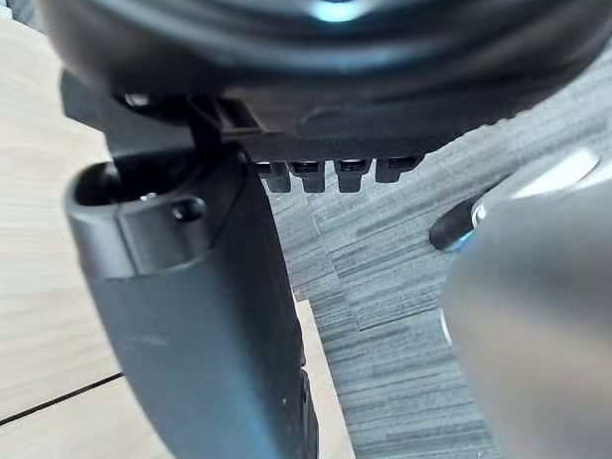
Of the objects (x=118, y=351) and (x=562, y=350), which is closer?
(x=118, y=351)

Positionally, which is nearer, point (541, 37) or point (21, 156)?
point (541, 37)

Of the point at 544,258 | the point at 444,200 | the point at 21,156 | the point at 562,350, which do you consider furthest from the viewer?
the point at 444,200

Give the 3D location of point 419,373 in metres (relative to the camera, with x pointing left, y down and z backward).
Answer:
(-0.230, 0.290, -0.598)

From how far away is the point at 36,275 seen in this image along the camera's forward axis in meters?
0.316

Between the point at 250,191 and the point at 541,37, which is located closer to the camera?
the point at 541,37

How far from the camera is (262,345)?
0.224ft

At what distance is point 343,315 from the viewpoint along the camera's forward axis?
67.0 centimetres

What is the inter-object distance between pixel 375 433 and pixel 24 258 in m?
0.676

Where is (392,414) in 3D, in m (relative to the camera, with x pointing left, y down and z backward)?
(-0.182, 0.387, -0.619)

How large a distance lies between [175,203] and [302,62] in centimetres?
3.0

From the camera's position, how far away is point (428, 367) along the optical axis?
1.940ft

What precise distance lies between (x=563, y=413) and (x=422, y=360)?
0.532 metres

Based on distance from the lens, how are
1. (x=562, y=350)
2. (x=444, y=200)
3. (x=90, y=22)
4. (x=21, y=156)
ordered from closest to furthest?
(x=90, y=22), (x=562, y=350), (x=21, y=156), (x=444, y=200)

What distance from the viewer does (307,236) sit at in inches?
28.02

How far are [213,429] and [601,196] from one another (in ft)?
0.614

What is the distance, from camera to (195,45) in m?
0.043

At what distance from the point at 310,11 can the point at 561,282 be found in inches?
6.30

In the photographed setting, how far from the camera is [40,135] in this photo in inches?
14.62

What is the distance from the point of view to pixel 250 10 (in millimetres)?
41

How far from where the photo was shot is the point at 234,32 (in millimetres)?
42

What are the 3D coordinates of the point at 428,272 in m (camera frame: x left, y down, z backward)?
(-0.246, 0.087, -0.594)

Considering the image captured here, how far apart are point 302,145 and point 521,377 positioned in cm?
15.0
